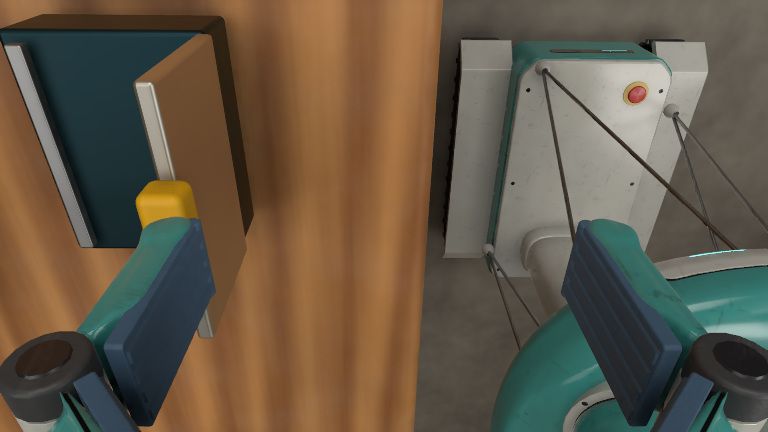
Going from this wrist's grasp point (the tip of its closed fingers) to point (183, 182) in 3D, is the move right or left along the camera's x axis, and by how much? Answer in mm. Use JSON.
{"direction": "left", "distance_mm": 80}

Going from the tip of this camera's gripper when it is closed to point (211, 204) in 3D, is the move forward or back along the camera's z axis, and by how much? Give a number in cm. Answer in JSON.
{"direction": "forward", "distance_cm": 10.5}

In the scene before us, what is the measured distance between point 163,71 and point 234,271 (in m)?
0.12

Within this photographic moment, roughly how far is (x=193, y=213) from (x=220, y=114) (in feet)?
0.24

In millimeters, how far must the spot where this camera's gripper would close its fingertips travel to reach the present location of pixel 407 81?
188

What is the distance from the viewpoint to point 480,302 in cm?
155.0

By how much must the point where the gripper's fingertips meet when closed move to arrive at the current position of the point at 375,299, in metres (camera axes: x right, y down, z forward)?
(-0.008, 0.054, 0.256)

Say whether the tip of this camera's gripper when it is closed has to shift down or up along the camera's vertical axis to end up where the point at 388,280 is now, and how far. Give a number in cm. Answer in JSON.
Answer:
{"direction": "down", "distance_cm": 3.8}

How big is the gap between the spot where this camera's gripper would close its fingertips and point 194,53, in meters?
0.14

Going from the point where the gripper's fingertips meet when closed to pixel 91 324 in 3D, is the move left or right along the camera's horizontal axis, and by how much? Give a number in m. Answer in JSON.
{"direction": "left", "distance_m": 0.057}

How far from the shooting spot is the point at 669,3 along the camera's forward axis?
3.587ft

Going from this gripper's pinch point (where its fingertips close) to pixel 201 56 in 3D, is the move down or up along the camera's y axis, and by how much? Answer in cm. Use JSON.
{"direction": "up", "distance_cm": 8.2}

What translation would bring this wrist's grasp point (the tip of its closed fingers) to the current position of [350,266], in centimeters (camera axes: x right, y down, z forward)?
(-2.6, 2.7, 23.8)

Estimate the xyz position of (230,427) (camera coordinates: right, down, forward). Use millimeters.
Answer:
(-145, 200, 476)

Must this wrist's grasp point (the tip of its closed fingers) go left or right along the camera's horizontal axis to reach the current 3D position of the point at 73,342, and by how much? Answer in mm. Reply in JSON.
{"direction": "left", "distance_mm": 58}

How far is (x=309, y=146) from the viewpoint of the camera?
0.32m

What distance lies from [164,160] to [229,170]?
0.08 meters

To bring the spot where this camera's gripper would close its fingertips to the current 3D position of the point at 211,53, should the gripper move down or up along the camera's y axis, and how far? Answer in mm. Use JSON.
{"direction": "up", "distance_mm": 88}

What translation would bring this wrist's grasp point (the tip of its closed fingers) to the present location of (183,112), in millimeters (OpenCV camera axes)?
(-84, -53, 70)

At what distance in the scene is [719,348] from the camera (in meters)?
0.09
